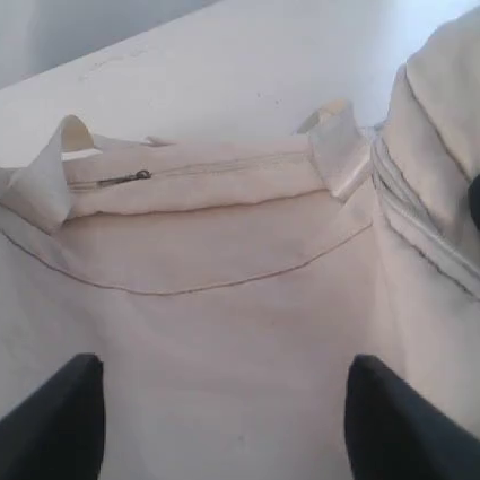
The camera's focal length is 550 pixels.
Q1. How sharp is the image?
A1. Slightly soft and hazy.

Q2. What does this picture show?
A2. A pale beige fabric bag with a zip and stitched seams lies against a white surface, with two dark gripper fingers at the bottom of the view.

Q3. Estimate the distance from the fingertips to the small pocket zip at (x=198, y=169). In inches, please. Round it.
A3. ~12 inches.

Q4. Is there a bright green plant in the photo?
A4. No, there is no plant in the photo.

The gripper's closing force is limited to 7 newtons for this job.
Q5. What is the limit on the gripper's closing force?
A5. The closing force is limited to 7 newtons.

